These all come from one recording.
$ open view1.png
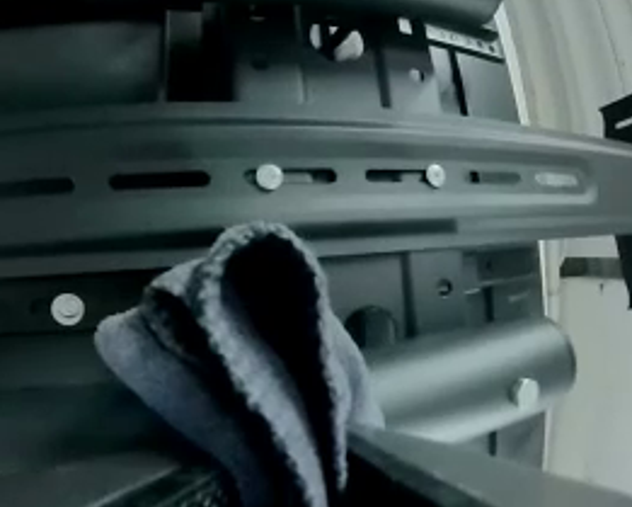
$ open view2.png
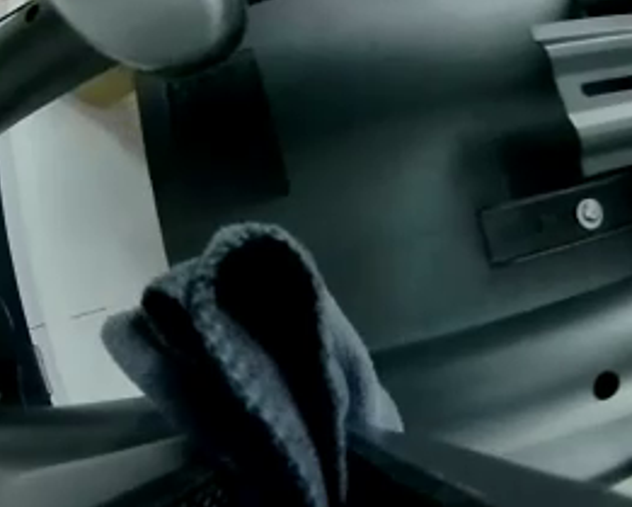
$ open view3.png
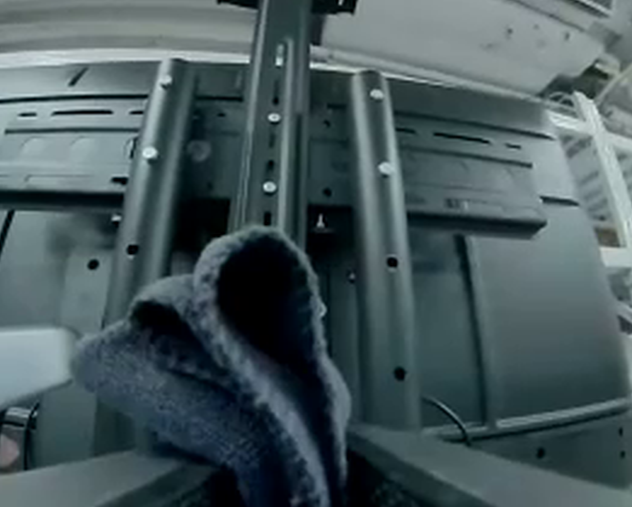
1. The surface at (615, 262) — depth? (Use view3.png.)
31.1 inches
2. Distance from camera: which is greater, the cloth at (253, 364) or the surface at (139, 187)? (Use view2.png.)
the surface at (139, 187)
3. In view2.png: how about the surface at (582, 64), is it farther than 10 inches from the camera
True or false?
false
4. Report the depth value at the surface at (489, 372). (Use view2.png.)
4.5 inches
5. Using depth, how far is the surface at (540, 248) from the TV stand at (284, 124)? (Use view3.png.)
15.6 inches
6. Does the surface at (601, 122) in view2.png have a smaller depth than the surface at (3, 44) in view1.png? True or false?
true
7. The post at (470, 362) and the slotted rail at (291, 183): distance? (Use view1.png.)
4.4 inches
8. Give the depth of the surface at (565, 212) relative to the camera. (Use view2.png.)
7.4 inches
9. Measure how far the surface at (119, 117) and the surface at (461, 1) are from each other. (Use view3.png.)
59.0 inches
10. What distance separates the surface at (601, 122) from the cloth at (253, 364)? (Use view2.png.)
7.0 inches
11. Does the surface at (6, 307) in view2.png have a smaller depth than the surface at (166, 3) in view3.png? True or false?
true
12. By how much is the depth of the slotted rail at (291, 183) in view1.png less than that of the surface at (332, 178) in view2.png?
1.2 inches
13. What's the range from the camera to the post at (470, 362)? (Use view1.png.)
5.9 inches
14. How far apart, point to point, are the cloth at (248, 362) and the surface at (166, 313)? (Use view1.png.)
1.0 inches
